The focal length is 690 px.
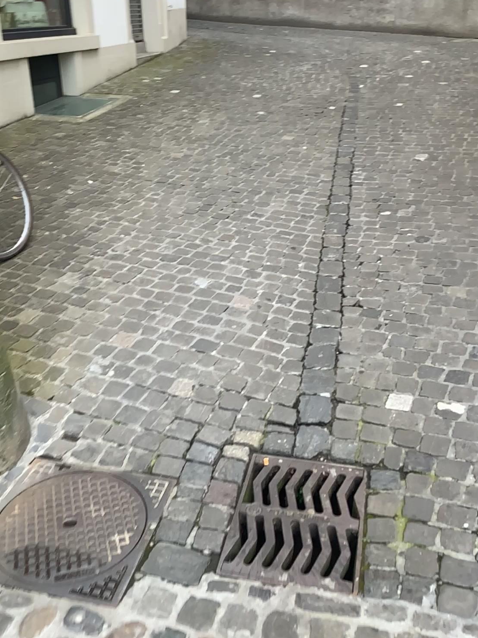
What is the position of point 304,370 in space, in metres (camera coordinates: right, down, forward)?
(0.27, 0.21, 2.82)

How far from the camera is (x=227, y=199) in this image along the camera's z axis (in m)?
4.53

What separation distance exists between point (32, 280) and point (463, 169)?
3135 millimetres

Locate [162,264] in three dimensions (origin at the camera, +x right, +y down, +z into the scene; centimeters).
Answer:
(-41, -29, 365)

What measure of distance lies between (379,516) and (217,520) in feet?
1.60

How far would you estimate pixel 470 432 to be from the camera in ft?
7.84

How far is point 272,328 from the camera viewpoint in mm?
3106

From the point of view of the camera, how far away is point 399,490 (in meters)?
2.19

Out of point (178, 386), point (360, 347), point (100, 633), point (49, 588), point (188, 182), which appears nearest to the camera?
point (100, 633)

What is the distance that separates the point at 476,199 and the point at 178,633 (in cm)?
348

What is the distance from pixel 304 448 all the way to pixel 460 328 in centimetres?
103

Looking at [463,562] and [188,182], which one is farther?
[188,182]

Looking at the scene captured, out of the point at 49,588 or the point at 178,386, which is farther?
the point at 178,386

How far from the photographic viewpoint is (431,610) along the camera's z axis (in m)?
1.79

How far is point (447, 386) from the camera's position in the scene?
2.64m

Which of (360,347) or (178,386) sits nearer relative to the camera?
(178,386)

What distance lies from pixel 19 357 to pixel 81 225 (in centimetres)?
178

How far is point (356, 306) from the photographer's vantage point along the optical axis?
3.27 m

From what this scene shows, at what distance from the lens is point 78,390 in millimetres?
2685

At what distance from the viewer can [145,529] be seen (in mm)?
2081

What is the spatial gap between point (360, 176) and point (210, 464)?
311cm

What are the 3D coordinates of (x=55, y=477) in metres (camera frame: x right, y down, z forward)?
(-0.61, 0.53, 2.28)

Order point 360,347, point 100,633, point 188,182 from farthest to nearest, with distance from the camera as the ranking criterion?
1. point 188,182
2. point 360,347
3. point 100,633
